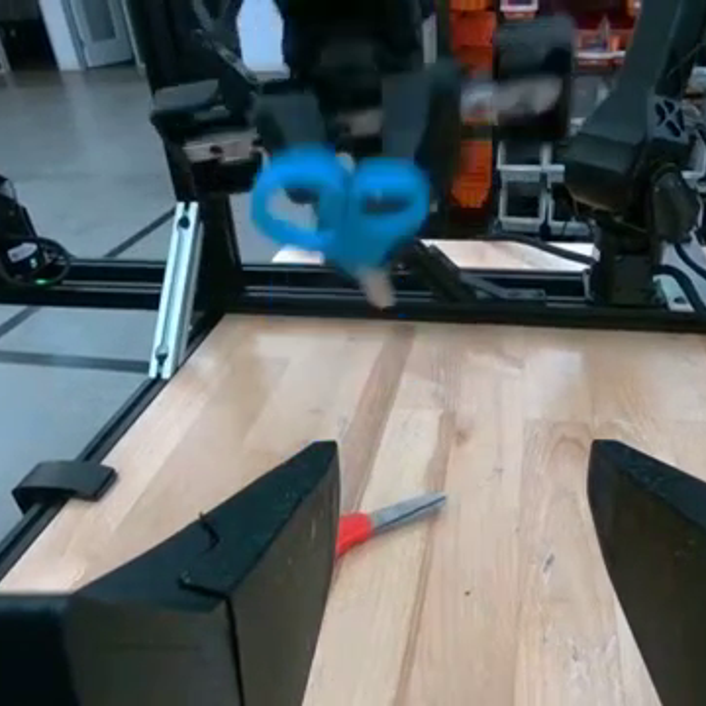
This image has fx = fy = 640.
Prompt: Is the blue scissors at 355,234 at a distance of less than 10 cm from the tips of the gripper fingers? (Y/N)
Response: N.

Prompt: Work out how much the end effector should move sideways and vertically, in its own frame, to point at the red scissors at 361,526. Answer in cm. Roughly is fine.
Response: Left 3 cm, down 16 cm.

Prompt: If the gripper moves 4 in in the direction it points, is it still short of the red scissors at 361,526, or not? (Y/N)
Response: Y.

